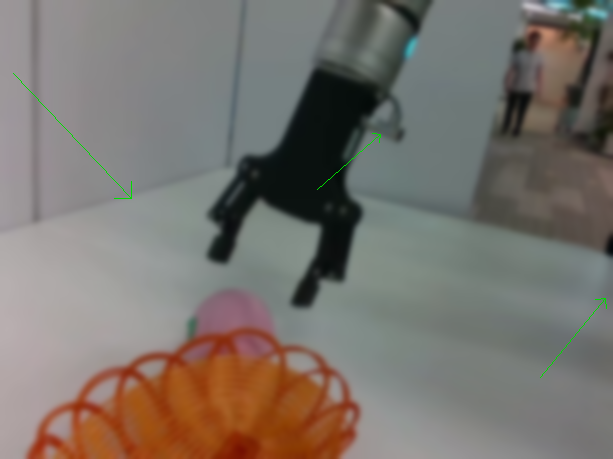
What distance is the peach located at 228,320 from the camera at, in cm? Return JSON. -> {"value_cm": 35.9}
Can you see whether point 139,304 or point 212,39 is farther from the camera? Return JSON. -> {"value": "point 212,39"}
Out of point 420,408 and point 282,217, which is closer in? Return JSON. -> {"value": "point 420,408"}
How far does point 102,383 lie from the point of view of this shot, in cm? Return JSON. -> {"value_cm": 35.2}
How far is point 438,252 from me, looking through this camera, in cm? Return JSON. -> {"value_cm": 66.9}
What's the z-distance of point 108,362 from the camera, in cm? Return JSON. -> {"value_cm": 37.2}
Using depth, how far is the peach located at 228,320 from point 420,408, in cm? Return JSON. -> {"value_cm": 13.5}
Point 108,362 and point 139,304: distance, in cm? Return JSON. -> {"value_cm": 8.3}
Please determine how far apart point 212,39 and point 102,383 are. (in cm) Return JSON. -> {"value_cm": 54.2}
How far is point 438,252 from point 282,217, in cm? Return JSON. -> {"value_cm": 19.0}
